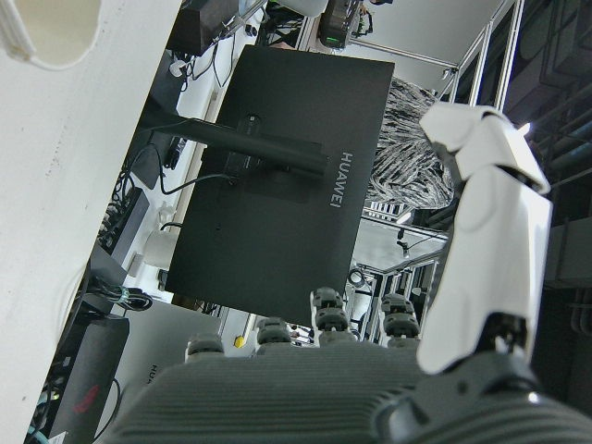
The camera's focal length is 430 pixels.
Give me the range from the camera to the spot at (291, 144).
About 0.783 meters

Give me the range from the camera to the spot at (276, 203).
About 0.767 meters

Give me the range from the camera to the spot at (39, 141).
About 0.399 meters

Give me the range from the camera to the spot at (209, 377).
About 0.107 meters

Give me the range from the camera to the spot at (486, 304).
About 0.088 meters

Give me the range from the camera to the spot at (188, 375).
About 0.109 meters

